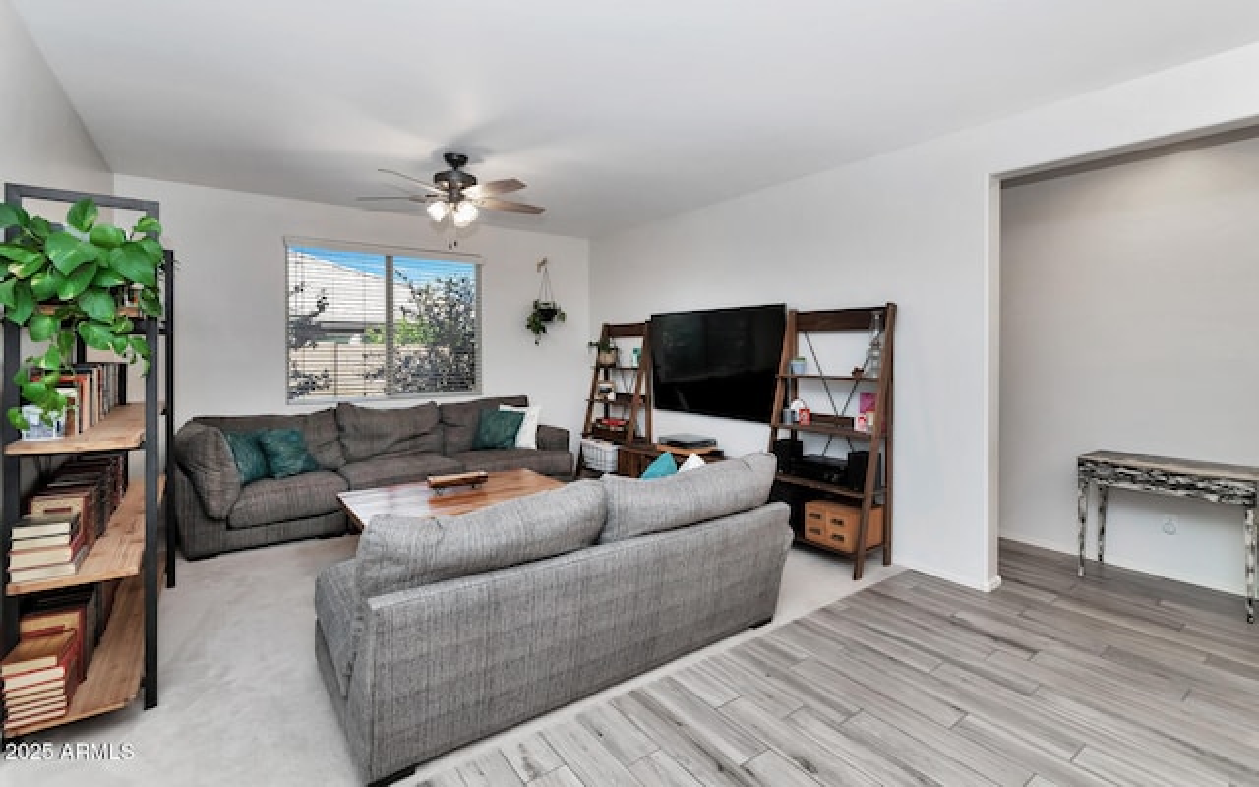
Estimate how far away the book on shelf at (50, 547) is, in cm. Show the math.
Opposite edges: (9, 557), (81, 545)
True size ≈ 23.0 cm
Apparent size = √((81 − 9)² + (557 − 545)²) = 73 px
Focal length ≈ 590 px
Depth = focal length × true size ÷ apparent size = 590 × 23.0 ÷ 73 = 185.9 cm
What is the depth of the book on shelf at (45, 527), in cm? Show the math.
Opposite edges: (11, 529), (78, 522)
True size ≈ 21.5 cm
Apparent size = √((78 − 11)² + (529 − 522)²) = 67 px
Depth = focal length × true size ÷ apparent size = 590 × 21.5 ÷ 67 = 189.3 cm
